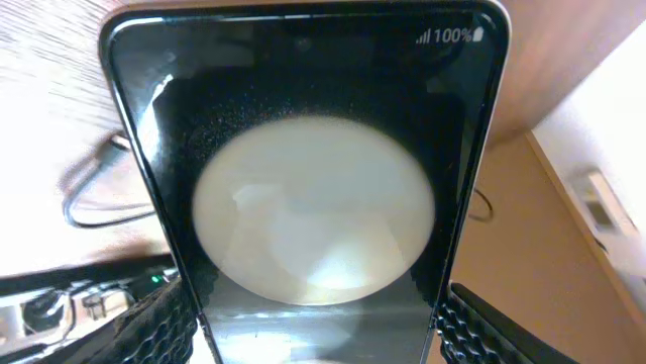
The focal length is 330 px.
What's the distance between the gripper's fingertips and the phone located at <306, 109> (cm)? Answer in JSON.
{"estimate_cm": 5.7}
